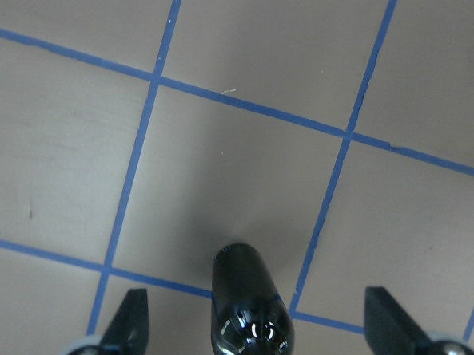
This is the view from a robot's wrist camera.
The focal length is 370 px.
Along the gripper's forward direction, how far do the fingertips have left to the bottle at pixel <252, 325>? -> 5.3 inches.
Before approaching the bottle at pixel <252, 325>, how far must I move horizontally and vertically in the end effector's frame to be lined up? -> 0.4 inches right, then 3.5 inches down.
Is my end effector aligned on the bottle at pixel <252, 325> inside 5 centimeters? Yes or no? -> No.
